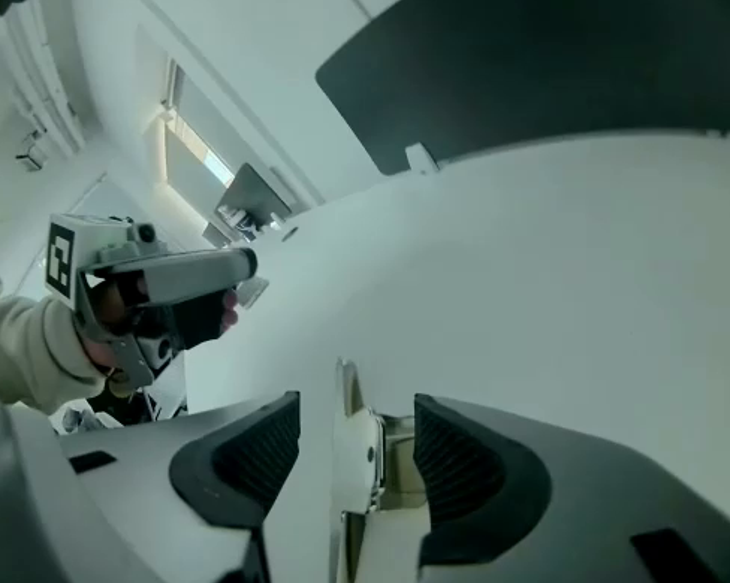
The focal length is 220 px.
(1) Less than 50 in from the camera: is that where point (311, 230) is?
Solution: yep
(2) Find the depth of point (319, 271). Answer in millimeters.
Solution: roughly 390 mm
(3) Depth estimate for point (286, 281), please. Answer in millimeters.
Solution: roughly 443 mm
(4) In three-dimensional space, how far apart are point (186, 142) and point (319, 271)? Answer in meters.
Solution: roughly 1.554 m
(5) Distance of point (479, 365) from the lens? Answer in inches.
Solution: roughly 6.3 in
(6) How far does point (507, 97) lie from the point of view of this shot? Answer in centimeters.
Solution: roughly 21.4 cm
